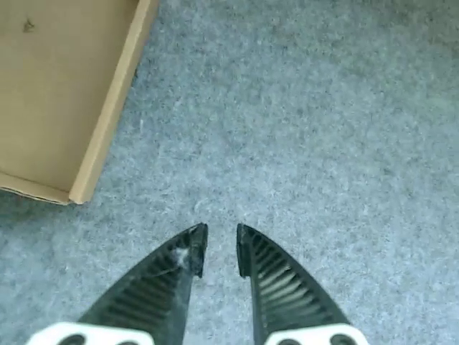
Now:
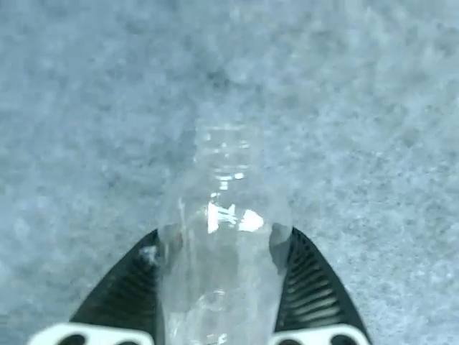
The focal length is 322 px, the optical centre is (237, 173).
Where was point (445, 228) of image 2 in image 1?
out of view
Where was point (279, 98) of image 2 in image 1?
[231, 289]
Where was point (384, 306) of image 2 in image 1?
out of view
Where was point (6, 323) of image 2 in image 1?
out of view
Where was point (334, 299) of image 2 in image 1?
on the gripper
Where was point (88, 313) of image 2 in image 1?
on the gripper
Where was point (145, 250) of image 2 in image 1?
on the gripper
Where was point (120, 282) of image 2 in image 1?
on the gripper
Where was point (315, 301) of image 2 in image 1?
on the gripper
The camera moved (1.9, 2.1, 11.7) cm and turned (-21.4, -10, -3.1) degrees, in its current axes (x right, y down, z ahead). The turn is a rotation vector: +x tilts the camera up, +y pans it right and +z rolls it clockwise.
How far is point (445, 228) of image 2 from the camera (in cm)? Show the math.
Match in image 1: out of view, so can't triangulate
Estimated depth ≈ 14.1 cm
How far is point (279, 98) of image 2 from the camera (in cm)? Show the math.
Match in image 1: (231, 289)
Lens distortion: small
Corrected for the turn = (231, 289) rotated by (21.4, 10, 3.1) degrees = (284, 165)
Shift in y = 165 - 98 = 67 px
Pixels from centre = 165 - 173 = -8 px
Depth = (focal length × move down - pixels from centre × move ahead) / shift = (322 × 2.1 - (-8) × 11.7) / 67 = (676.2 - (-93.6)) / 67 = 769.8 / 67 = 11.5 cm
